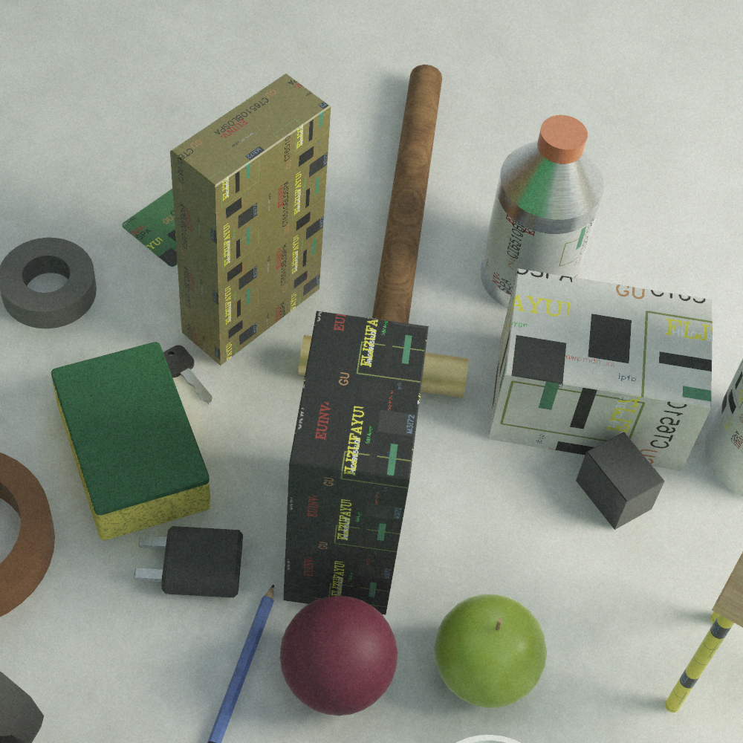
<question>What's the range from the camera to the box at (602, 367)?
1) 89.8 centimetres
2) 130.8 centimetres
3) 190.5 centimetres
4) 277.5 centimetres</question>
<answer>1</answer>
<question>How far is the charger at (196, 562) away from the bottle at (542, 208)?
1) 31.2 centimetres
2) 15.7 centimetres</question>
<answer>1</answer>
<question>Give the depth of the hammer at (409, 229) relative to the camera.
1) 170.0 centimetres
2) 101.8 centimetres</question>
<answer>2</answer>
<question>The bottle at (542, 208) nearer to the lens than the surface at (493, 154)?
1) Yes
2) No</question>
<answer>1</answer>
